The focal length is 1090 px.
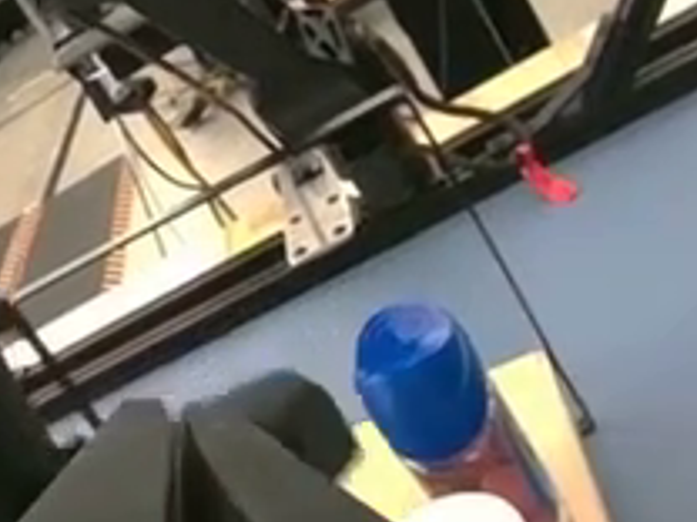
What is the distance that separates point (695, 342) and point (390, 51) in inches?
11.43

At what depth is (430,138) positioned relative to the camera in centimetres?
78.5

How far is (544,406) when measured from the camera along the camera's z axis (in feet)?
1.590

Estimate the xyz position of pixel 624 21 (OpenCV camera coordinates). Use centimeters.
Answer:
(16.4, -15.0, 73.7)

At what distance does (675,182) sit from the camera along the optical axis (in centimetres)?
68.0

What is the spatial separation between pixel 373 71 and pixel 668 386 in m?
0.275

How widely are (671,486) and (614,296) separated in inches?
5.85

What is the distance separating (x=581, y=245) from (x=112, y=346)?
13.67 inches

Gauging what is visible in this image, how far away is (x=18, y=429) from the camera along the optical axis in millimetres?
254

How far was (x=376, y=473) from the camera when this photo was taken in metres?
0.500

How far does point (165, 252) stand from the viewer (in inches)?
34.96

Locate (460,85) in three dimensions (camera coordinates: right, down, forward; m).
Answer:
(0.106, -0.180, 1.174)

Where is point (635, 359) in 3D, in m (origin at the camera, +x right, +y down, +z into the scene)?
(0.130, 0.047, 0.564)

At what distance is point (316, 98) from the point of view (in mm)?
670

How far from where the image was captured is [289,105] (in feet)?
2.160

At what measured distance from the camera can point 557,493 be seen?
0.437 metres

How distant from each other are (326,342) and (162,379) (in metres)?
0.135
